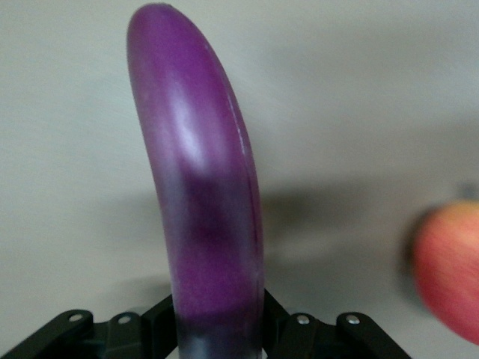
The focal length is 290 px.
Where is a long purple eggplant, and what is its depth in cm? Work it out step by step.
Position in the image: (198, 149)
Endpoints: (156, 189), (254, 172)
Size in pixels = √((254 - 156)² + (189 - 172)²) = 99 px
Real size ≈ 3.0 cm
Distance from the camera = focal length × real size / size in pixels = 290 × 3.0 / 99 = 8.8 cm
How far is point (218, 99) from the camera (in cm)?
8.3
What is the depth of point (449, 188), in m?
0.183
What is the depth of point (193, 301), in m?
0.093
